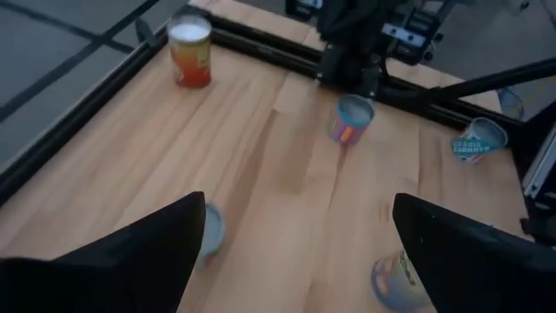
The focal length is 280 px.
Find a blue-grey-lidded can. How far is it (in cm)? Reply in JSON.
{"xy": [483, 138], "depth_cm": 49.3}
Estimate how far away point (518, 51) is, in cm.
255.2
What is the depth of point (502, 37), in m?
2.66
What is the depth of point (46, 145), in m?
0.38
